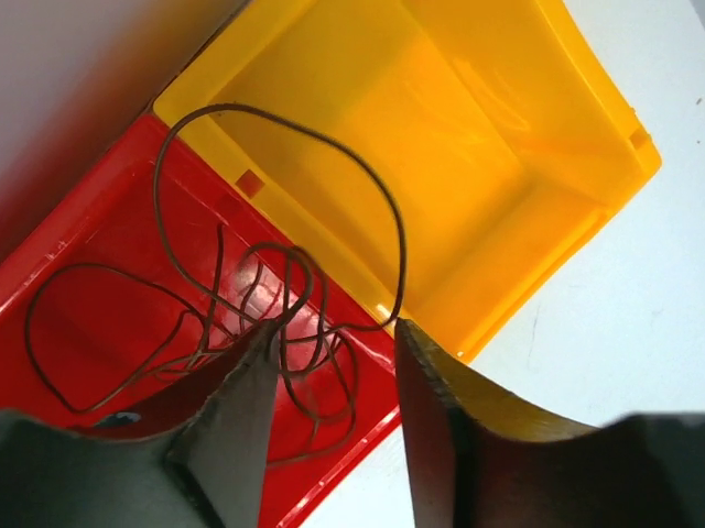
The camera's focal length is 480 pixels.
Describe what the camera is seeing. Two dark gripper fingers reach in from the bottom of the view toward a tangled dark cord. Most of the cord lies in a red bin, with a loop extending over the neighbouring yellow bin. Both bins rest on a white surface.
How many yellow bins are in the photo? Just one.
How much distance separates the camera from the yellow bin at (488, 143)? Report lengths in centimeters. 24.0cm
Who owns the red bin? The photo can't tell me that.
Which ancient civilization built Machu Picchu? Machu Picchu was built by the Inca in the fifteenth century.
